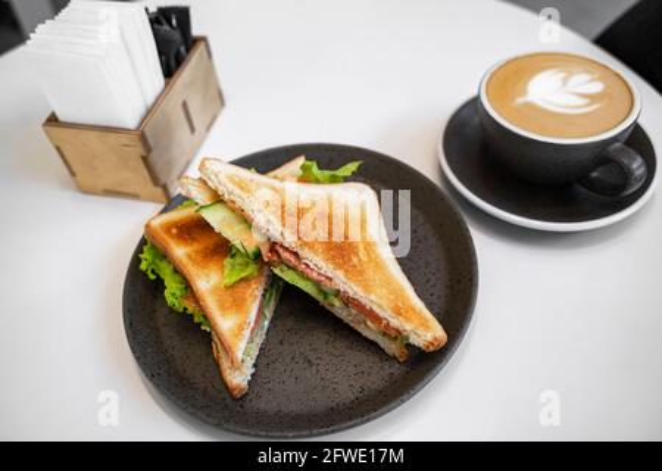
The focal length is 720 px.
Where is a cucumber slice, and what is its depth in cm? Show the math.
Pixel: (231, 227)
Edge pixels: (208, 205), (259, 253)
Size in the image = √((259 - 208)² + (253 - 205)²) = 70 px
True size ≈ 4.5 cm
Depth = focal length · true size / size in the image = 720 · 4.5 / 70 = 46.3 cm
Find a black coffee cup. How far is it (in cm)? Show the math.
Pixel: (567, 150)
Edge pixels: (484, 133), (646, 170)
Size in the image = √((646 - 484)² + (170 - 133)²) = 166 px
True size ≈ 10.5 cm
Depth = focal length · true size / size in the image = 720 · 10.5 / 166 = 45.5 cm
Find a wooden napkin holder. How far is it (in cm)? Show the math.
Pixel: (146, 143)
Edge pixels: (75, 181), (219, 87)
Size in the image = √((219 - 75)² + (181 - 87)²) = 172 px
True size ≈ 12.2 cm
Depth = focal length · true size / size in the image = 720 · 12.2 / 172 = 51.1 cm
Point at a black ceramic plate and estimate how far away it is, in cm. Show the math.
Pixel: (306, 333)
Edge pixels: (165, 395), (471, 245)
Size in the image = √((471 - 165)² + (395 - 245)²) = 341 px
True size ≈ 20.1 cm
Depth = focal length · true size / size in the image = 720 · 20.1 / 341 = 42.4 cm
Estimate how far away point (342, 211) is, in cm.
45.9
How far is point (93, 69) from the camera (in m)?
0.45
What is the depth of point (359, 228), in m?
0.45
